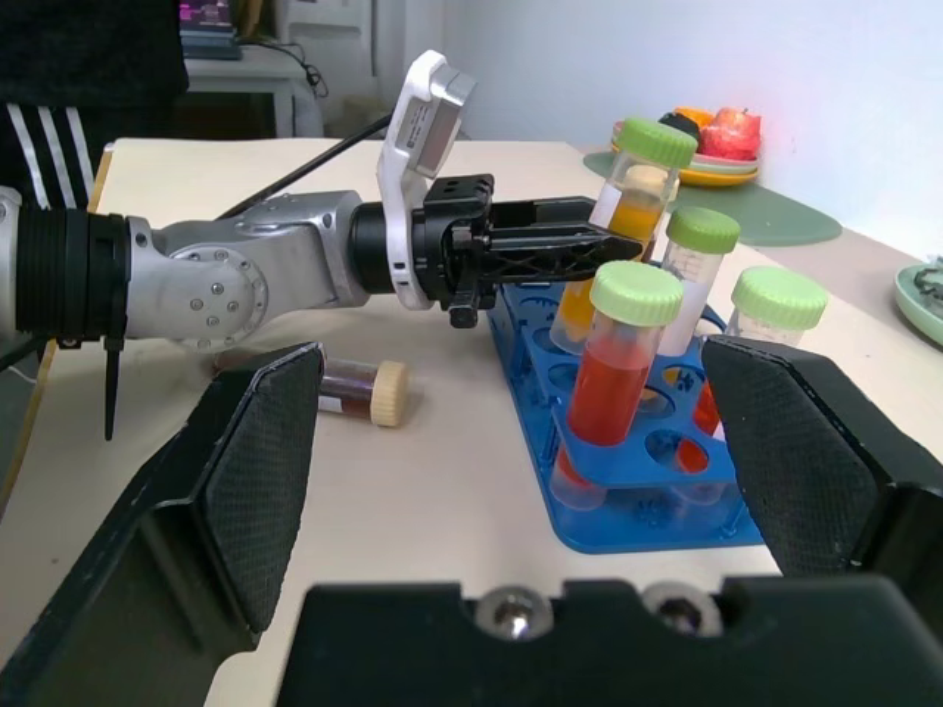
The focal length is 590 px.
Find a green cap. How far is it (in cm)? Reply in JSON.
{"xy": [634, 293], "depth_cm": 20.3}
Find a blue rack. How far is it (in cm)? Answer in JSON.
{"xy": [659, 507], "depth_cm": 26.1}
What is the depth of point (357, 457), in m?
0.28
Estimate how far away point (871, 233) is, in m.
0.65
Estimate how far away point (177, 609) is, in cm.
6.3
